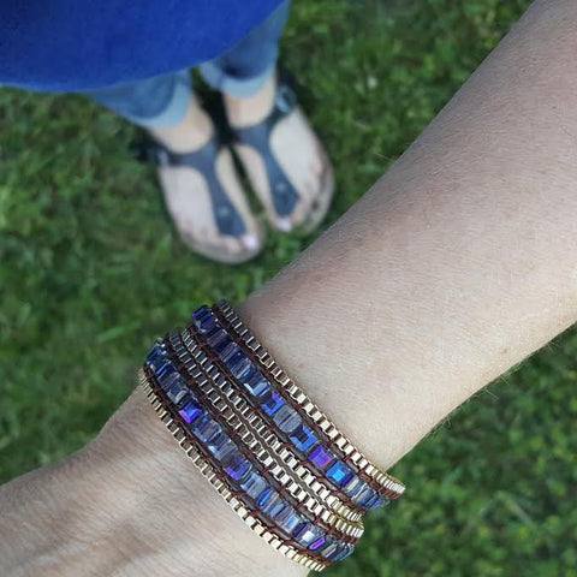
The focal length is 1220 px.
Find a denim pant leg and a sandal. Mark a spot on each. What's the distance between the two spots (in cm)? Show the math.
Denim pant leg: pixel (148, 99), depth ≈ 135.2 cm
Sandal: pixel (277, 171), depth ≈ 166.8 cm
Difference across the image ≈ 14.8 cm
Depth difference = 166.8 - 135.2 = 31.6 cm
Straight-line distance = √(difference across the image² + depth difference²) = √(14.8² + 31.6²) = 34.9 cm
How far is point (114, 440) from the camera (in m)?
1.065
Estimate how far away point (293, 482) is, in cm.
102.4
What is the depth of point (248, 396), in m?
1.028
